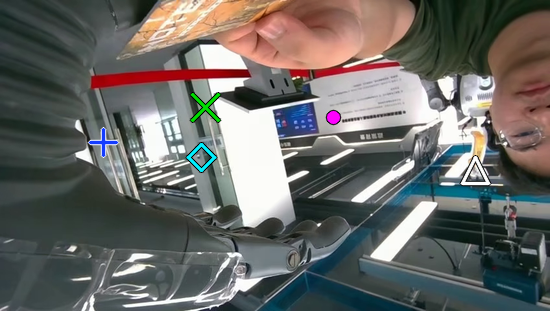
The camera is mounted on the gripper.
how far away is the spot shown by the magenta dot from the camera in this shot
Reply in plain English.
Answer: Depth: 8.81m.
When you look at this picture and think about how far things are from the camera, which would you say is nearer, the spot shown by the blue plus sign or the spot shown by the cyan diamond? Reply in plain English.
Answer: the spot shown by the blue plus sign
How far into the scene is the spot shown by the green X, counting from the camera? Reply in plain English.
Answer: 3.55m or so.
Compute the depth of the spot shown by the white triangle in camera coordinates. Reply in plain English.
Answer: 1.66m from the camera.
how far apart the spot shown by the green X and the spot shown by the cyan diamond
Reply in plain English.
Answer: It comes to 0.82m.
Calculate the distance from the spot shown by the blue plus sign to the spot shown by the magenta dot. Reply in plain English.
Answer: I'd say 7.13m.
